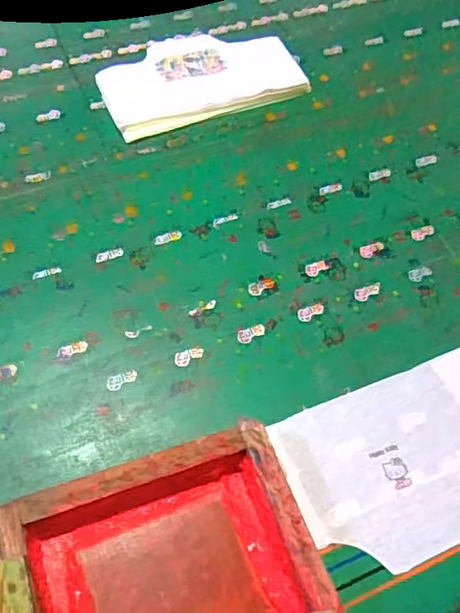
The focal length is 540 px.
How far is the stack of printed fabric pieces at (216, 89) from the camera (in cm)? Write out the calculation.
Edge pixels: (104, 105), (292, 54)
Real size ≈ 28.5 cm
Size in pixels = sqrt((292 - 104)^2 + (105 - 54)^2) = 195 px
Distance = focal length * real size / size in pixels = 540 * 28.5 / 195 = 78.9 cm
